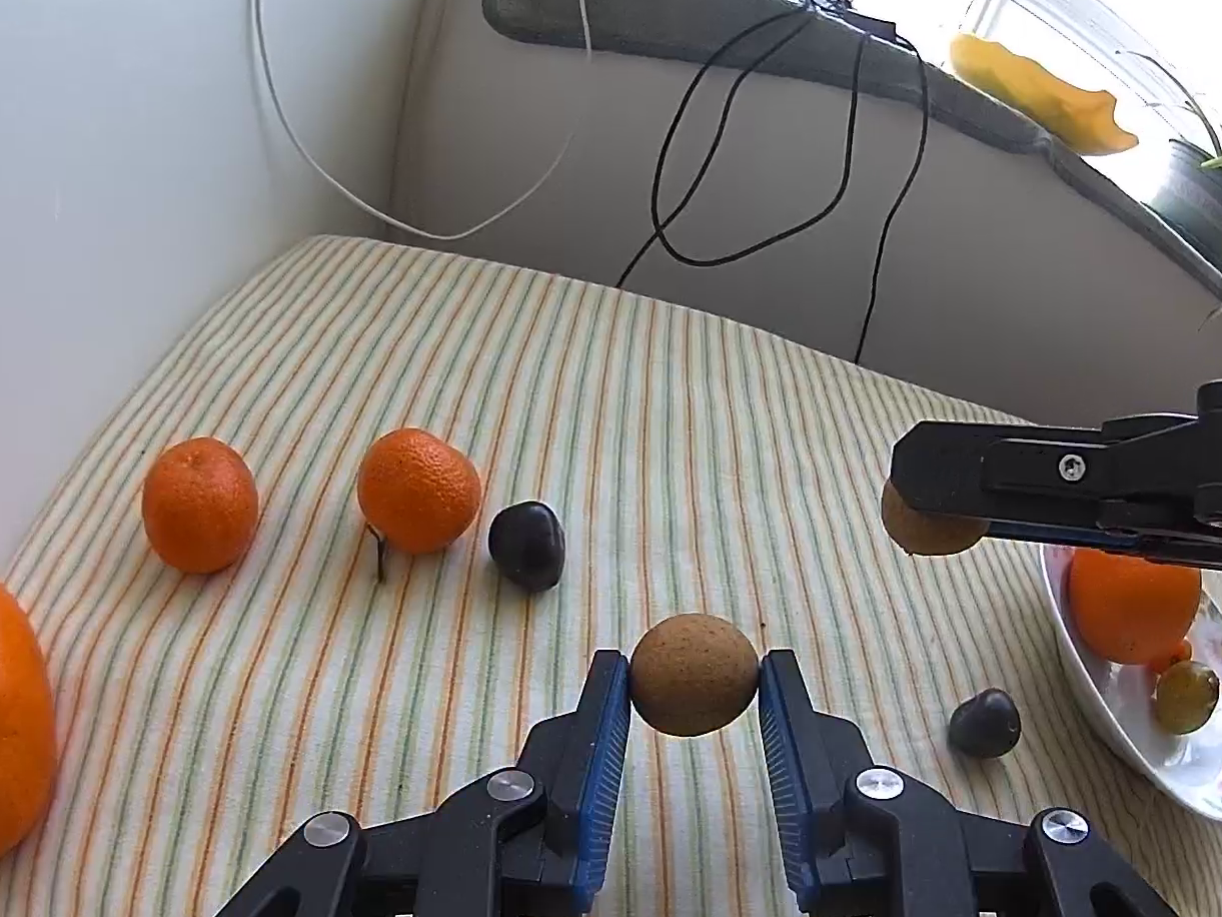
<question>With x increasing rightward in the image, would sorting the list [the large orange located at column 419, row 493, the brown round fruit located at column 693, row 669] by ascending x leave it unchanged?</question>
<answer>yes</answer>
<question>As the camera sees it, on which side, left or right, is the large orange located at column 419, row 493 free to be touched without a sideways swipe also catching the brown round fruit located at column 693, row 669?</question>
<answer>left</answer>
